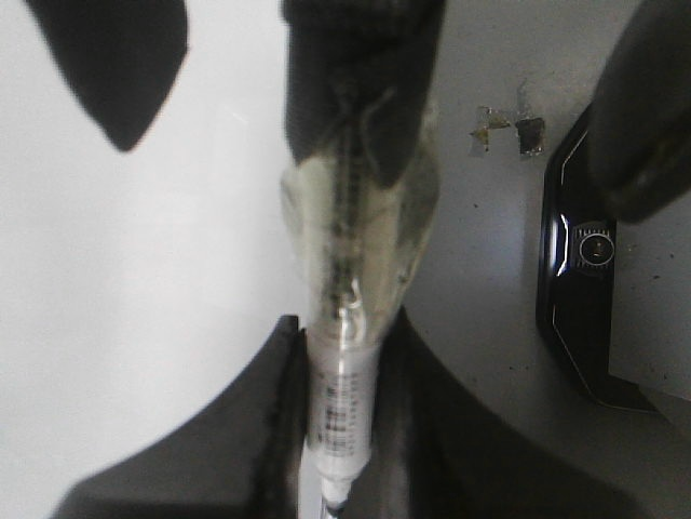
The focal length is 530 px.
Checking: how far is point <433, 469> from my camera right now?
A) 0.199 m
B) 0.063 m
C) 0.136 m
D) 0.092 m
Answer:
B) 0.063 m
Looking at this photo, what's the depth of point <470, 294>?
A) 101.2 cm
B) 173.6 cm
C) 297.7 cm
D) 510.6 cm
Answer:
A) 101.2 cm
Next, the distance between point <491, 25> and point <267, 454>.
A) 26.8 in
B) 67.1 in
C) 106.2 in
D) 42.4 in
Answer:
D) 42.4 in
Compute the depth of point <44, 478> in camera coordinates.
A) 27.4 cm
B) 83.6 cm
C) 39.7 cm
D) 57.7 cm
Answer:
A) 27.4 cm
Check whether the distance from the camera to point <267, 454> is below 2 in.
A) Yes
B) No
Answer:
B) No
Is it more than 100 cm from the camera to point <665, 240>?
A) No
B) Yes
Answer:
A) No
